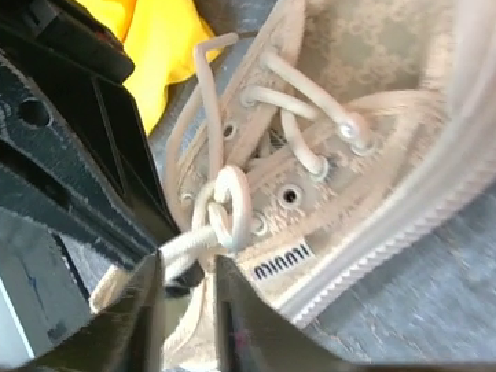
- end effector tip to the shoe at (416, 50) distance: 10 cm
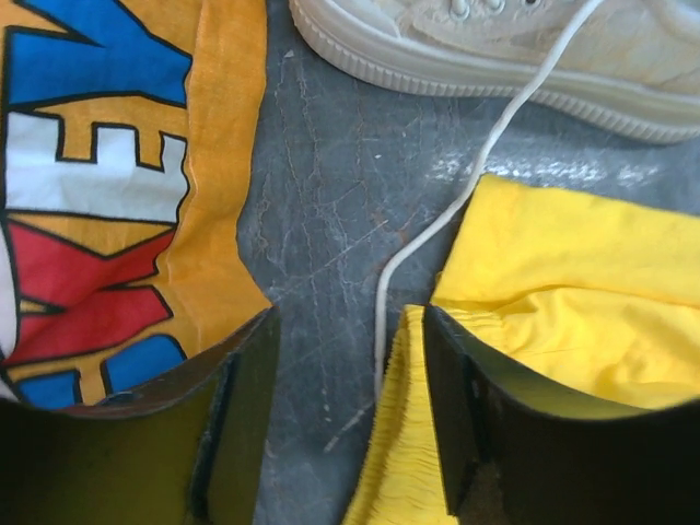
- end effector tip to the shoe at (626, 77) distance: 17 cm
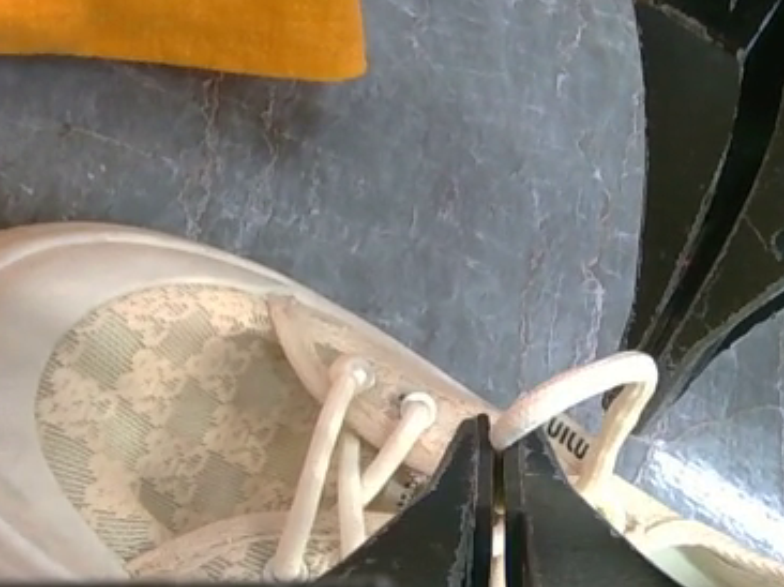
- end effector tip to the shoe at (82, 399) distance: 9 cm
